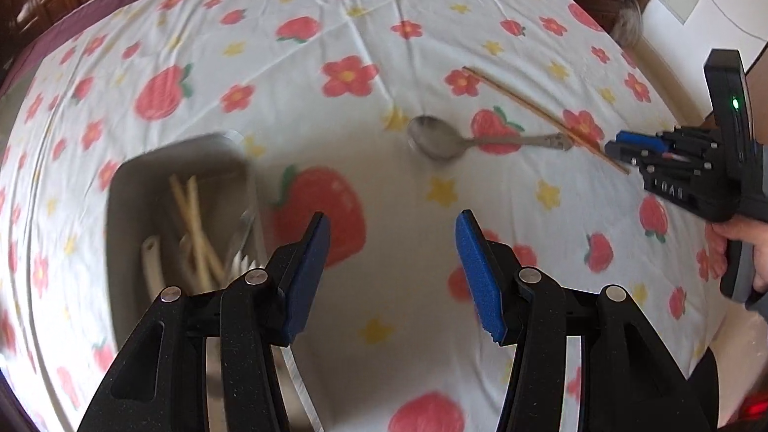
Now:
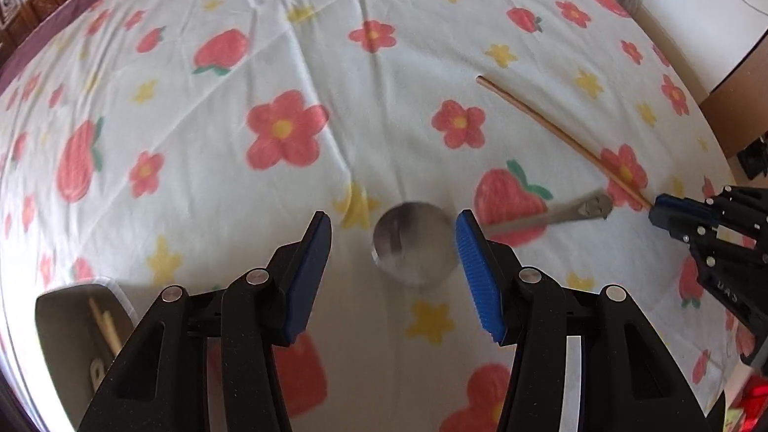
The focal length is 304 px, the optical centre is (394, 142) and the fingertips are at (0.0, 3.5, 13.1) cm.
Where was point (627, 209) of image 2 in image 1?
[585, 149]
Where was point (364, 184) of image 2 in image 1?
[401, 108]
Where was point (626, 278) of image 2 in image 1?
[588, 195]
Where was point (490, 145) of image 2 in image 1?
[482, 96]
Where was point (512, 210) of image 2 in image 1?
[496, 133]
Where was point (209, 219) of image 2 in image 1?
[291, 124]
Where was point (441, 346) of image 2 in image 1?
[449, 209]
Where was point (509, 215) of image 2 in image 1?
[494, 134]
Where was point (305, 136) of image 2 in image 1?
[363, 80]
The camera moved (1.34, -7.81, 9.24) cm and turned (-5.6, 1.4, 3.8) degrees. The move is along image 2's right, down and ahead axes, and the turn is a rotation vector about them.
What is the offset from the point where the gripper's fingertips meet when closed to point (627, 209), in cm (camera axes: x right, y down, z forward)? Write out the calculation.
In image 1: (585, 149)
Lens distortion: too large to triangulate
Estimated depth ≈ 16.7 cm
Right of the camera ≈ 16.8 cm
Down from the camera ≈ 4.8 cm
From the fingertips = (right, down, depth) − fingertips = (16.8, 4.8, 16.7) − (0.0, 3.5, 13.1) = (16.8, 1.3, 3.6) cm
Is that point where the fingertips would close? no
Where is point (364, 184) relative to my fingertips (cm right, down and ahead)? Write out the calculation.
In image 1: (401, 108)
Lens distortion: small
Corrected for the turn = (401, 108) rotated by (5.6, -1.4, -3.8) degrees = (390, 77)
Shift in y = 77 − 184 = -107 px
Pixels from centre = 77 − 142 = -65 px
Depth = (focal length × move down − pixels from centre × move ahead) / shift = (304 × (-7.81) − (-65) × 9.24) / (-107) = (-2374.24 − (-600.6)) / (-107) = -1773.64 / (-107) = 16.6 cm
Right of the camera = (x − centre x) × depth / focal length = (364 − 394) × 16.6 / 304 = -1.6 cm
Down from the camera = (y − centre y) × depth / focal length = (184 − 142) × 16.6 / 304 = 2.3 cm
From the fingertips = (right, down, depth) − fingertips = (-1.6, 2.3, 16.6) − (0.0, 3.5, 13.1) = (-1.6, -1.2, 3.5) cm
Is that point where the fingertips would close? no
